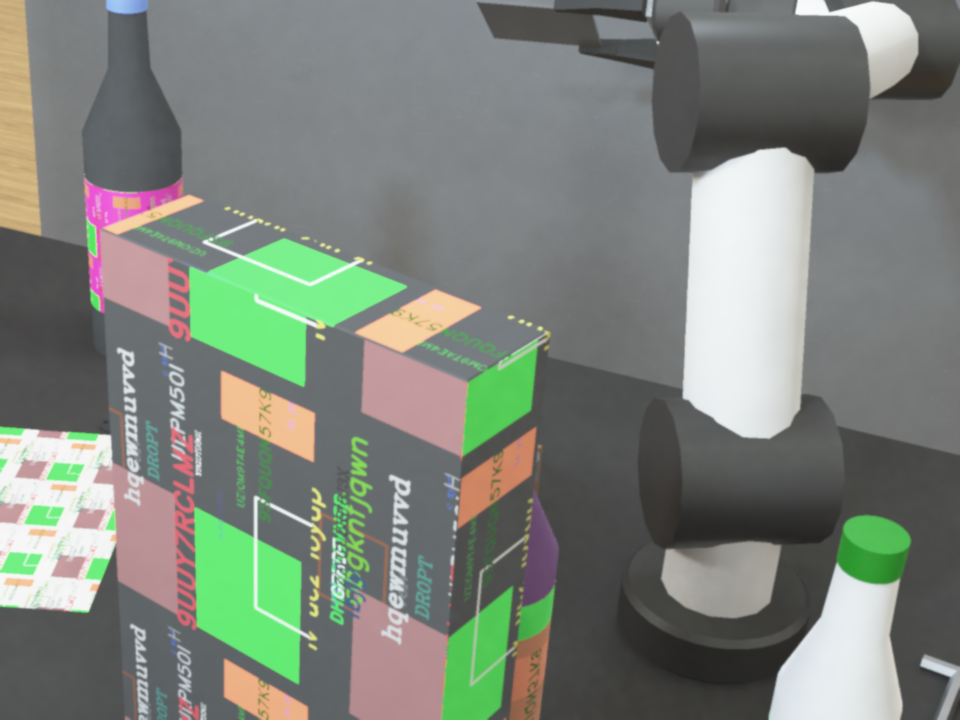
Say the depth of the tile located at x=538, y=23. Use meters. A rough figure will do. Return JSON.
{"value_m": 1.35}
Tell which is farther away: the spot at x=279, y=658 or the spot at x=627, y=614. Return JSON.
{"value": "spot at x=627, y=614"}
From where the camera is, is the spot at x=210, y=519 the more distant one compared to the spot at x=714, y=694? Return JSON.
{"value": false}
Along the viewing direction, how far away is the spot at x=397, y=426 in meters? A rough figure will do. Return JSON.
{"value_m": 0.63}
Please compute the straight-line distance between the tile located at x=538, y=23 and the spot at x=279, y=658. Use meters. A rough figure will do. Return JSON.
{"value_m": 0.78}
Would the spot at x=854, y=1 be farther from the viewpoint than the spot at x=859, y=90? Return JSON.
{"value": true}
